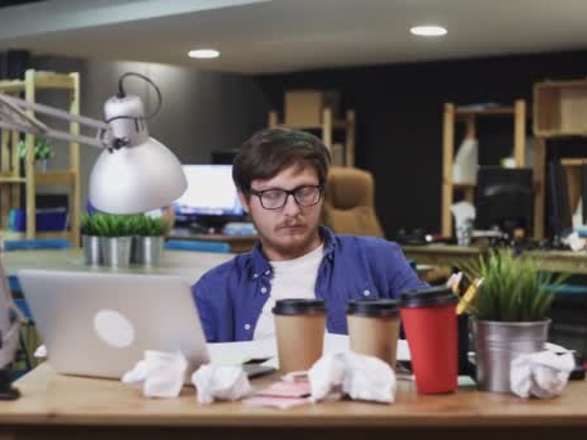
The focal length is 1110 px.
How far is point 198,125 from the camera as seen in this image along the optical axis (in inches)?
439

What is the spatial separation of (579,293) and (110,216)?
13.5 ft

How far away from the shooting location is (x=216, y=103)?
448 inches

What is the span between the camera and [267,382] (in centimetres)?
196

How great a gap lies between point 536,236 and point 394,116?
202 cm

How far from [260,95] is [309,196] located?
30.2ft

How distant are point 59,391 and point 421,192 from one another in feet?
28.6

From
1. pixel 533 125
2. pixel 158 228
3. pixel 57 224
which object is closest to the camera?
pixel 158 228

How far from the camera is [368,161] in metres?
10.9

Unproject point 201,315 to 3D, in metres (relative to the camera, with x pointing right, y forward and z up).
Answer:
(-0.22, 2.63, -0.23)

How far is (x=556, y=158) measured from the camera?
31.0 feet

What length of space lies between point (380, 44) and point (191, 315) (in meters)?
7.28

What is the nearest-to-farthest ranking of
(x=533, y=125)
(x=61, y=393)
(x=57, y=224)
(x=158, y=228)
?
(x=61, y=393) → (x=158, y=228) → (x=57, y=224) → (x=533, y=125)

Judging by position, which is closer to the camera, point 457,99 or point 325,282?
point 325,282

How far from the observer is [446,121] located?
957 centimetres

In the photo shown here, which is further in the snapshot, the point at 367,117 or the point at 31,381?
the point at 367,117

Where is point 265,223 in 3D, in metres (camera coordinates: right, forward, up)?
(-0.06, 2.58, -0.01)

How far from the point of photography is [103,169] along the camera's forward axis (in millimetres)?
2017

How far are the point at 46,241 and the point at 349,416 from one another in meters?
4.49

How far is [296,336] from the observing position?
2.00m

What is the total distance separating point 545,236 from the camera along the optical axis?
943 cm

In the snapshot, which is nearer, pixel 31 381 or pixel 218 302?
pixel 31 381

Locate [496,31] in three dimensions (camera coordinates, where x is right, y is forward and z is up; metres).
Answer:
(1.47, 8.03, 1.37)
